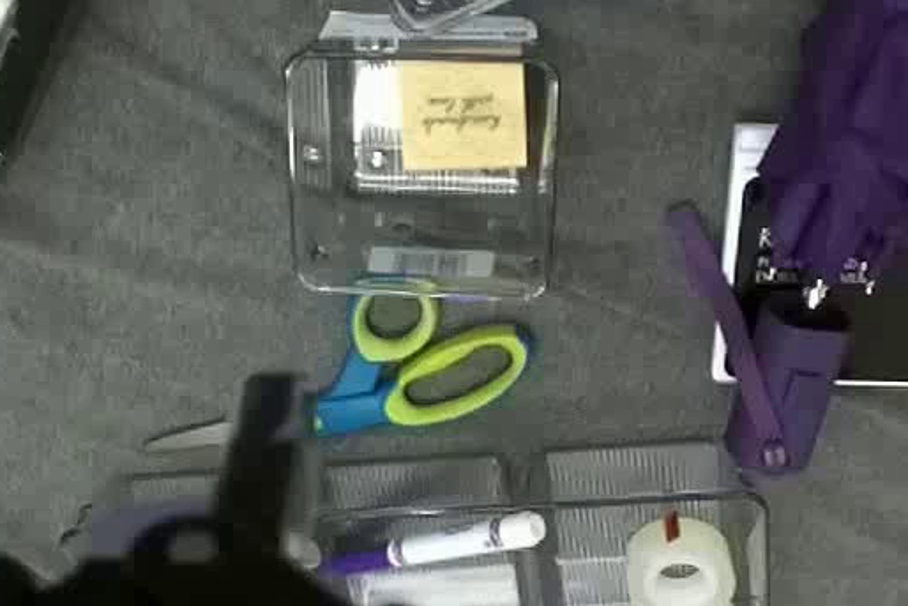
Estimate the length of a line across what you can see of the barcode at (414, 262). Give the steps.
Real size: about 5.0 cm
Endpoints: (368, 261), (493, 265)
Size in pixels = sqrt((493 - 368)^2 + (265 - 261)^2) = 125 px
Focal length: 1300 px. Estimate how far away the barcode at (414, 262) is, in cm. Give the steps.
Depth = focal length * real size / size in pixels = 1300 * 5.0 / 125 = 52.0 cm
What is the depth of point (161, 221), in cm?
58.3
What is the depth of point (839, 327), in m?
0.529
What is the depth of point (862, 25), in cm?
46.5
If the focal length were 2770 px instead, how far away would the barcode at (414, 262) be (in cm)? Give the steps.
Depth = focal length * real size / size in pixels = 2770 * 5.0 / 125 = 110.8 cm
